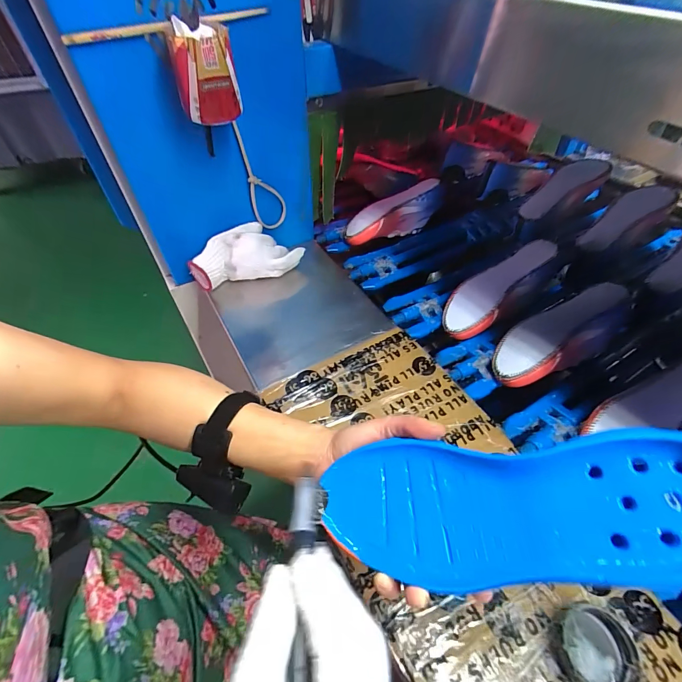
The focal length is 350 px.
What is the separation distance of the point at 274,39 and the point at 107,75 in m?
0.214

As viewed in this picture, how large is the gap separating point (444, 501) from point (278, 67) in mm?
590

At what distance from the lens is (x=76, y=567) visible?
0.273m

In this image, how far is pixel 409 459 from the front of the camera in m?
0.269

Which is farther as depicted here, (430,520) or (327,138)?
(327,138)

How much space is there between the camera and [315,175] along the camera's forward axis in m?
0.740

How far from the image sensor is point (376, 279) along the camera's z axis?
2.241 ft

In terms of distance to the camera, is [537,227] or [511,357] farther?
[537,227]

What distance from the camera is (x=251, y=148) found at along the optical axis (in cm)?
60.4

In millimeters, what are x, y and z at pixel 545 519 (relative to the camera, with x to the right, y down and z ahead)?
(127, 110, 218)

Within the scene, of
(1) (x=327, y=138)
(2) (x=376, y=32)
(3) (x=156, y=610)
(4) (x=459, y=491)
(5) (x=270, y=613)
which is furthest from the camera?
(1) (x=327, y=138)

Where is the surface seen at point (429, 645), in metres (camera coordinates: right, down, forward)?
(0.079, 0.270, 0.312)

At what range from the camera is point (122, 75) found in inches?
16.59

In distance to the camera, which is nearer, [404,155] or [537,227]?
[537,227]

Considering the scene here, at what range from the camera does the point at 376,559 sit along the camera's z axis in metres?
0.254

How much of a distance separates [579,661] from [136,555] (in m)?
0.411

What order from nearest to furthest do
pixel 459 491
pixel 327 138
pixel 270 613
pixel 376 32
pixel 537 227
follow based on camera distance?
pixel 270 613 → pixel 459 491 → pixel 376 32 → pixel 327 138 → pixel 537 227

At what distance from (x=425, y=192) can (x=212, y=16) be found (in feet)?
1.520

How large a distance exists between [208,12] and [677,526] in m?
0.641

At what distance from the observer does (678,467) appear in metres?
0.196

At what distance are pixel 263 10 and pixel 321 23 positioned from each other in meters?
0.109

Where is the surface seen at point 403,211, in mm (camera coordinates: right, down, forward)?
(128, -268, 725)

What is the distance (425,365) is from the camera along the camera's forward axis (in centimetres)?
50.6
